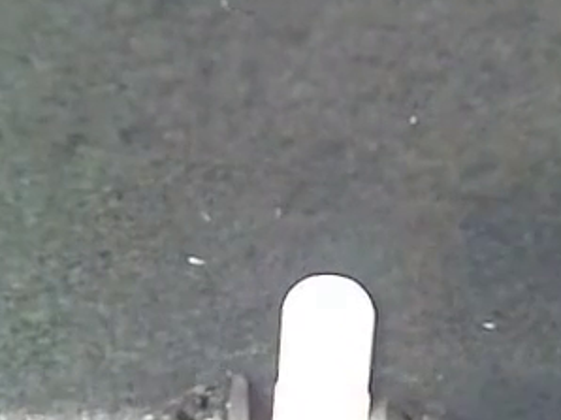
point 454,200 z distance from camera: 10.4 centimetres
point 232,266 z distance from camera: 10.9 centimetres
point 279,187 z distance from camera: 10.5 centimetres
